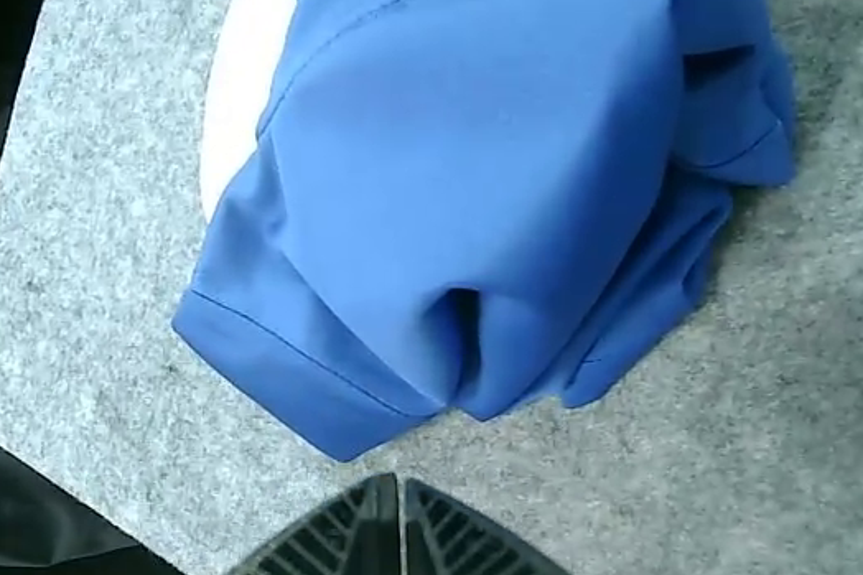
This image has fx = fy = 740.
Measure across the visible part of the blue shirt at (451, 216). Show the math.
Physical size ≈ 15.2 cm
Edges: (206, 216), (727, 216)
Size in the image = 727 - 206 = 521 px
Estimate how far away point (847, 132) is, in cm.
21.4
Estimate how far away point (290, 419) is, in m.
0.235
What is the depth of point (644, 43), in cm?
12.8
